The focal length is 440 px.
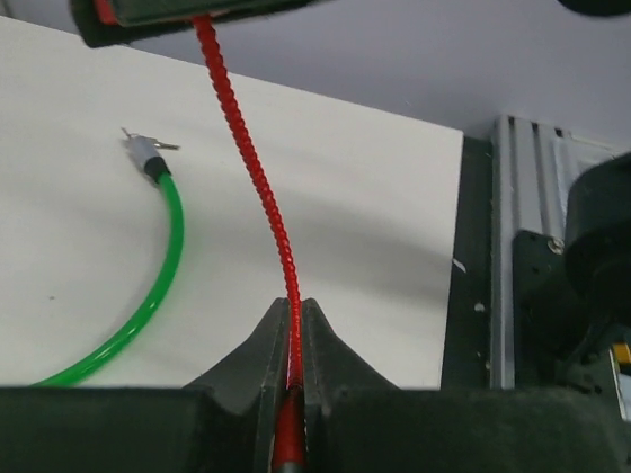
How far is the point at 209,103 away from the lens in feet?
1.68

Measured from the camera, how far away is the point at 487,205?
47.6cm

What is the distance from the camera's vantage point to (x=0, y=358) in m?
0.28

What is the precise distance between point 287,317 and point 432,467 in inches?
3.67

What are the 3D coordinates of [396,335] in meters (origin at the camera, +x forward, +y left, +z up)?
(0.335, -0.062, -0.076)

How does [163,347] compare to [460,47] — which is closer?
[163,347]

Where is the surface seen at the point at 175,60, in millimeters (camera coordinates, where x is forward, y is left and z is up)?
(567, 182, 228)

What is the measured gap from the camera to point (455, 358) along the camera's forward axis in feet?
1.13

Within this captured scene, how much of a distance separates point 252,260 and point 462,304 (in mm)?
184

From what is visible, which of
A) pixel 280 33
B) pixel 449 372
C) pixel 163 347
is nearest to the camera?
pixel 163 347

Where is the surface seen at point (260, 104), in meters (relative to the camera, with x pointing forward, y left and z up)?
(0.522, 0.065, 0.156)

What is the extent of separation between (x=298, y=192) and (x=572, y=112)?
0.38 m

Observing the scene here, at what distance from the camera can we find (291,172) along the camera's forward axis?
0.45 meters

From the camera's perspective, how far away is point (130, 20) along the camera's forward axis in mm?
95

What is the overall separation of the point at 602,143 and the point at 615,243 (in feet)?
1.26

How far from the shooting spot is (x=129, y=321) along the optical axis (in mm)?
302

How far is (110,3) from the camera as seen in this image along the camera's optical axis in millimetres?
93

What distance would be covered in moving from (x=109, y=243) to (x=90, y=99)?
0.728 ft

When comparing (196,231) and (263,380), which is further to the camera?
(196,231)

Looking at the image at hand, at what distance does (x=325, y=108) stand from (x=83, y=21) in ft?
1.44

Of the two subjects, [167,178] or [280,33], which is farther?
[280,33]

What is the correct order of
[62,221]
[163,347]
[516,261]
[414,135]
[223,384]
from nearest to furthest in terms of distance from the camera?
[223,384] → [163,347] → [62,221] → [516,261] → [414,135]

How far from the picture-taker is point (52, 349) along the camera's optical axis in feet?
0.96
